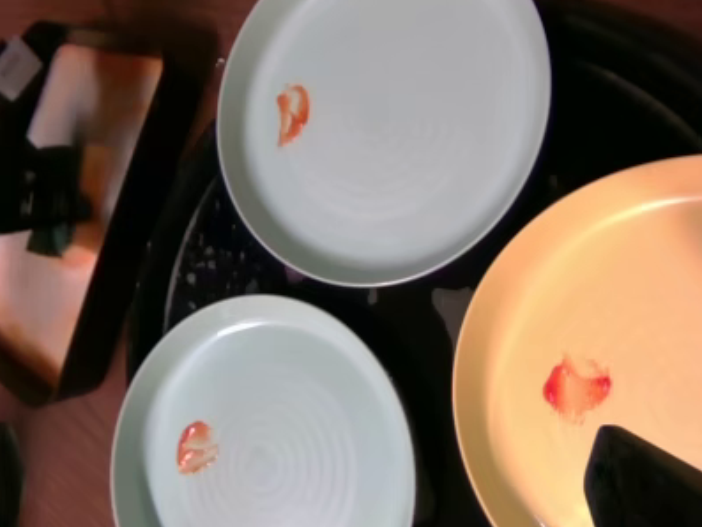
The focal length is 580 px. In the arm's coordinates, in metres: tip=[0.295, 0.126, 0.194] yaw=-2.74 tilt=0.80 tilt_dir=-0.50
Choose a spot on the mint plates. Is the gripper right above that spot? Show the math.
Mint plates: pixel (264, 444)
Going straight down, the gripper lands at: (530, 407)
Gap right in the picture: about -0.143 m
Gap up in the picture: about -0.027 m
Picture right, in the arm's axes = (cos(yaw), sin(yaw)) = (cos(-2.74), sin(-2.74)) = (-0.920, -0.391)
Picture up, in the arm's axes = (-sin(yaw), cos(yaw)) = (0.391, -0.920)
Move = gap right * picture right + gap up * picture up = -0.143 * (-0.920, -0.391) + (-0.027) * (0.391, -0.920) = (0.121, 0.081) m
New position = tip + move = (0.295, 0.126) + (0.121, 0.081) = (0.416, 0.207) m
Length of the move = sqrt(0.121^2 + 0.081^2) = 0.146 m
Lined up (within 0.02 m)? 0.146 >= 0.02, so no
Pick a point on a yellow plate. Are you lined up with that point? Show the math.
Yellow plate: pixel (692, 303)
Going straight down, the gripper lands at: (530, 407)
Gap right in the picture: about 0.064 m
Gap up in the picture: about 0.043 m
Picture right, in the arm's axes = (cos(yaw), sin(yaw)) = (cos(-2.74), sin(-2.74)) = (-0.920, -0.391)
Picture up, in the arm's axes = (-sin(yaw), cos(yaw)) = (0.391, -0.920)
Move = gap right * picture right + gap up * picture up = 0.064 * (-0.920, -0.391) + 0.043 * (0.391, -0.920) = (-0.042, -0.065) m
New position = tip + move = (0.295, 0.126) + (-0.042, -0.065) = (0.253, 0.061) m
Length of the move = sqrt((-0.042)^2 + (-0.065)^2) = 0.077 m
Lined up (within 0.02 m)? 0.077 >= 0.02, so no
